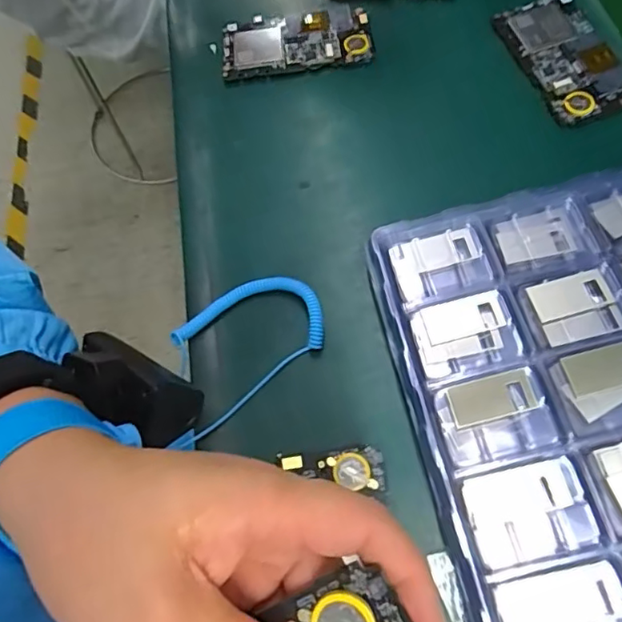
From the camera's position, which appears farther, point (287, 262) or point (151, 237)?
point (151, 237)

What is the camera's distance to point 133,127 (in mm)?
1370

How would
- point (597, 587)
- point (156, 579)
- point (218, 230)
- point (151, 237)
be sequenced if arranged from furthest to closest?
point (151, 237)
point (218, 230)
point (597, 587)
point (156, 579)

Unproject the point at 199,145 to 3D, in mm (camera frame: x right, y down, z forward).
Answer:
(-88, -131, 435)

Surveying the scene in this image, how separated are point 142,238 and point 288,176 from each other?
3.104ft

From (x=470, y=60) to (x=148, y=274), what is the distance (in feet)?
3.211

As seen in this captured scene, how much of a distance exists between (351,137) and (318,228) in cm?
8.0

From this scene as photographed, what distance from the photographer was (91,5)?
76.3 centimetres

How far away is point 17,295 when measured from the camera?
0.262 m

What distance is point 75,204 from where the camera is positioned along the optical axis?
4.264ft

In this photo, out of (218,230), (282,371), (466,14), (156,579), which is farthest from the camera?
(466,14)

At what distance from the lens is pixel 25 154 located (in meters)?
1.385

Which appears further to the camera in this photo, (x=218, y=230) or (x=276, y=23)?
(x=276, y=23)

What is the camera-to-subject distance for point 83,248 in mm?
1272

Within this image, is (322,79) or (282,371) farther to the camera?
(322,79)

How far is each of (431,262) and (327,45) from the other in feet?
0.751

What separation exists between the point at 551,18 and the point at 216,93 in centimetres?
27.9

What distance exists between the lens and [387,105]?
0.420 metres

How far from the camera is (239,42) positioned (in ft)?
1.520

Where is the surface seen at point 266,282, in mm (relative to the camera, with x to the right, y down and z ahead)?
(-29, -19, 366)

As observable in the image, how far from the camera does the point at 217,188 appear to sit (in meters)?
0.416

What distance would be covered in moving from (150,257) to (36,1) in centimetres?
60.1

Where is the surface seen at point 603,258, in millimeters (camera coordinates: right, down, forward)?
(170, -31, 323)
